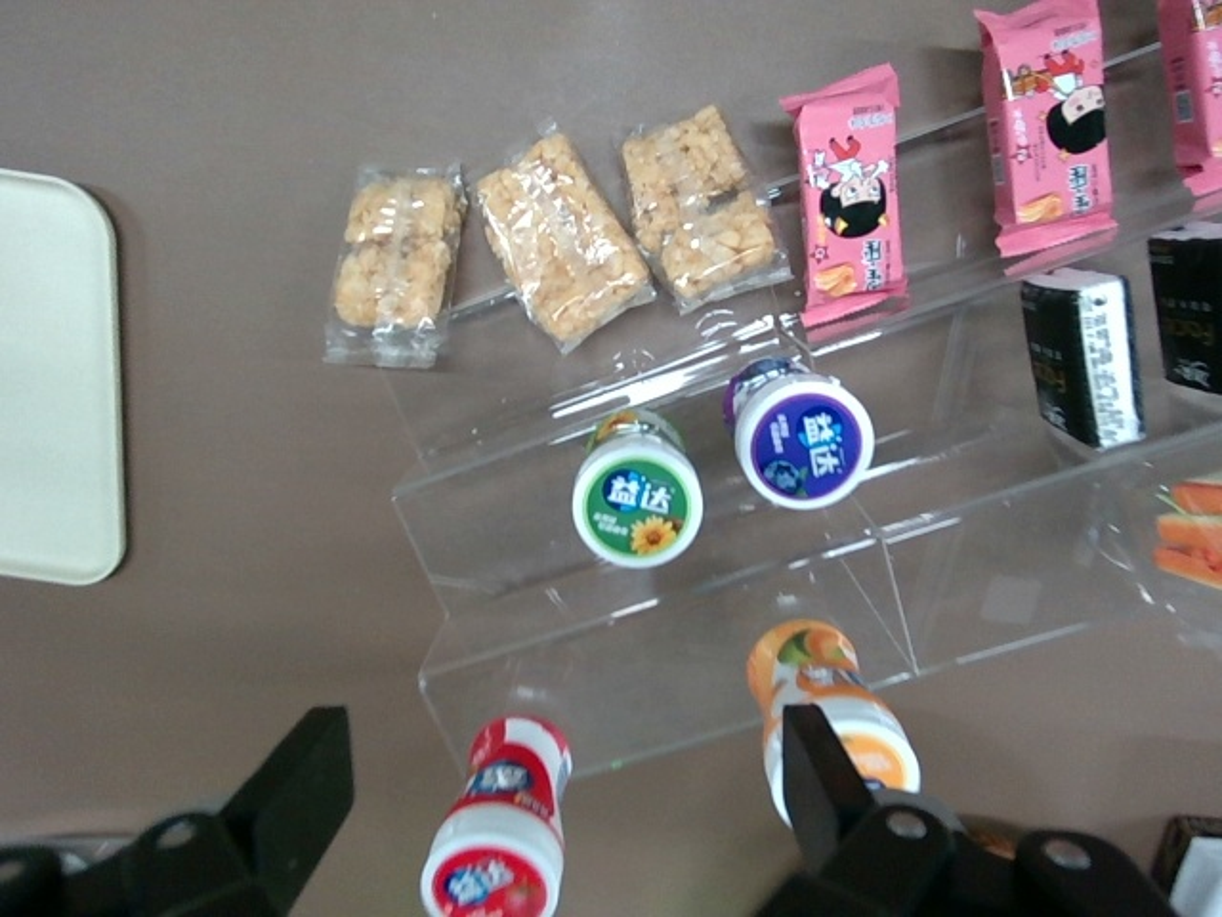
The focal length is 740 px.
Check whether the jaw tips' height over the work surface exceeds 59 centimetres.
nope
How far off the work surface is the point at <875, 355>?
The point at <875, 355> is 0.0 centimetres above the work surface.
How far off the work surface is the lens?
The lens's height over the work surface is 46.4 centimetres.
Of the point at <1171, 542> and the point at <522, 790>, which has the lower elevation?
Of the point at <1171, 542> and the point at <522, 790>, the point at <1171, 542> is lower.
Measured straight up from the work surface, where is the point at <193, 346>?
Relative to the work surface, the height of the point at <193, 346> is 0.0 centimetres.
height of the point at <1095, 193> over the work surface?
Measured up from the work surface, the point at <1095, 193> is at 6.7 centimetres.
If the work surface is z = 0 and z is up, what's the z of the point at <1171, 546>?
Measured up from the work surface, the point at <1171, 546> is at 15.7 centimetres.
